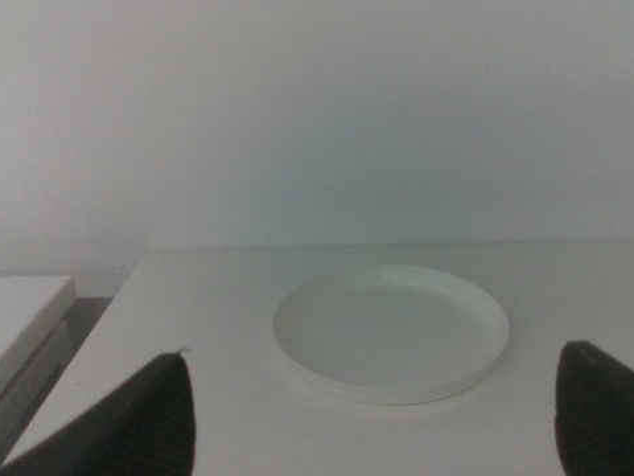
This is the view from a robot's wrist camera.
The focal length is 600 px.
1. How far is pixel (379, 54) located from the white bowl at (391, 328)? (in cm) Tell me briefly.
Taking depth into account, pixel (379, 54) and the white bowl at (391, 328) are 26.2 cm apart.
2. Distance from camera to the white bowl at (391, 328): does it exceed 20 cm? Answer yes or no.
yes
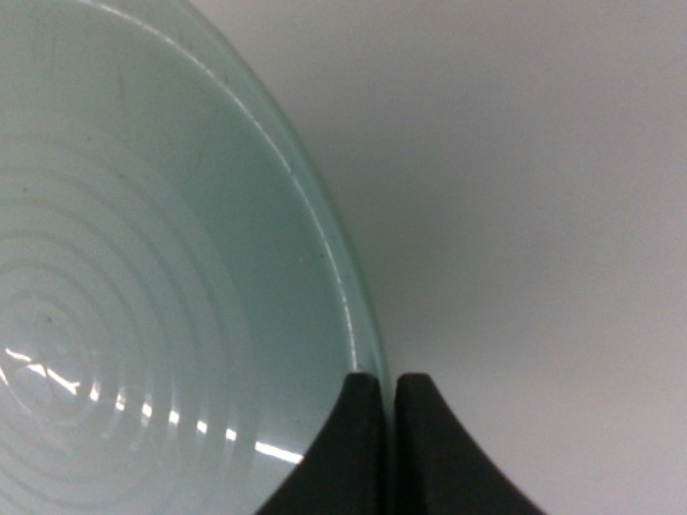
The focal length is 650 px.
3. How far is the green bowl at (95, 288) located from pixel (371, 445)? (in cm) Tell me briefly.
Taking depth into account, the green bowl at (95, 288) and pixel (371, 445) are 7.8 cm apart.
4. Distance from camera to the green bowl at (95, 288): does it exceed 6 cm? Answer yes or no.
yes
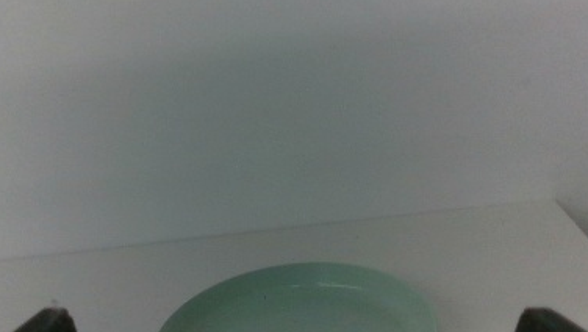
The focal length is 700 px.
5. How far is pixel (53, 18) located from pixel (310, 237)? (in cm) Tell me briefly.
Taking depth into account, pixel (53, 18) and pixel (310, 237) are 29.4 cm apart.
6. Distance from camera to pixel (53, 18): does it exceed 100 cm? Answer yes or no.
no
